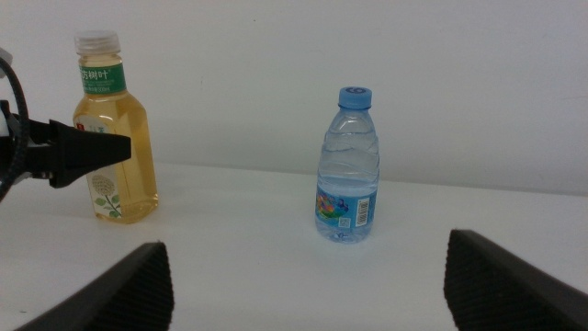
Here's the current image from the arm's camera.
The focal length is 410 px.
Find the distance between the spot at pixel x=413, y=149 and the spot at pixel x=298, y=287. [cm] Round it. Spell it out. thirty-four centimetres
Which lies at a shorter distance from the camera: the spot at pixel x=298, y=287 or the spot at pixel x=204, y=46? the spot at pixel x=298, y=287
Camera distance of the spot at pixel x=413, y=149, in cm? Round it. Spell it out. sixty-five centimetres
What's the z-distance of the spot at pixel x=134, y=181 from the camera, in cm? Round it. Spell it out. forty-seven centimetres
